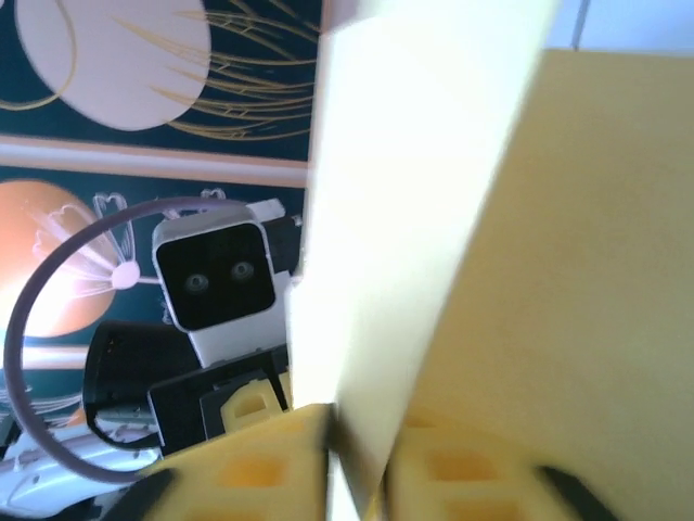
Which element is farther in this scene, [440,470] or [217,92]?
[217,92]

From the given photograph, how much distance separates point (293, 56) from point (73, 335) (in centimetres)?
57.9

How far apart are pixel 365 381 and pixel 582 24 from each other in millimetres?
273

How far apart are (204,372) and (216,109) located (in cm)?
57.6

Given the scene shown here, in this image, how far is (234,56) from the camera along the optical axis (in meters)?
0.64

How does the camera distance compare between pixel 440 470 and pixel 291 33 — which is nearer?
pixel 440 470

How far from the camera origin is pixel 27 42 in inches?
23.41

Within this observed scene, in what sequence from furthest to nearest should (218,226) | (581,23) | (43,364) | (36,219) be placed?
1. (43,364)
2. (36,219)
3. (581,23)
4. (218,226)

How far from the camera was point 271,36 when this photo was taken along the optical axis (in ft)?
2.08

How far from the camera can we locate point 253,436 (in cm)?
7.4

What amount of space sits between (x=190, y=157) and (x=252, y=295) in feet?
1.85

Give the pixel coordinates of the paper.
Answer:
[434, 217]

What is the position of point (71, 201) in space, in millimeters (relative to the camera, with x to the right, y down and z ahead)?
(-431, -100, 664)

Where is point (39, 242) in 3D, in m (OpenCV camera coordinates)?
(-0.487, -0.036, 0.673)

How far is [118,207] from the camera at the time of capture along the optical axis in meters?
0.68

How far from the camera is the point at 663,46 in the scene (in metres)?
0.20

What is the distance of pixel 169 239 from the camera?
6.40 inches

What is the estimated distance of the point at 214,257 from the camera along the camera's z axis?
17.1cm
